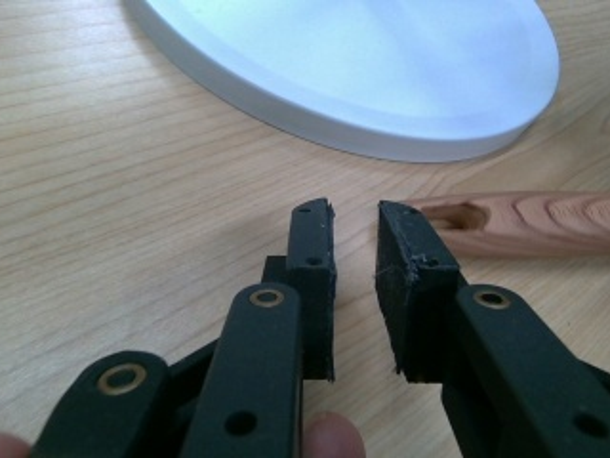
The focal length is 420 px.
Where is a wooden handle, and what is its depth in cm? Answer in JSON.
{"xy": [504, 224], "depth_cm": 12.7}
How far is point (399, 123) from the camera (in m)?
0.141
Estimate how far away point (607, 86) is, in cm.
22.0
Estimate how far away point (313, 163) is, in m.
0.135
